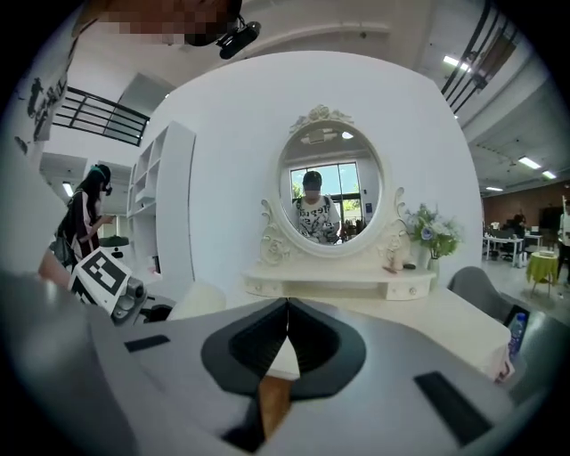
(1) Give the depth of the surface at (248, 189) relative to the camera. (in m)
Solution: 0.665m
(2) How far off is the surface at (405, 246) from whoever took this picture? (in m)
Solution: 0.429m
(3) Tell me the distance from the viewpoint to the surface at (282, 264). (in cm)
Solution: 60.1cm
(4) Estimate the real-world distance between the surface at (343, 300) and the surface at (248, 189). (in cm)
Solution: 65.7cm
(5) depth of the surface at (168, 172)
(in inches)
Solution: 27.9in
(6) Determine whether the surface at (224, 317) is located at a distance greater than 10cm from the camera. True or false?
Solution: false
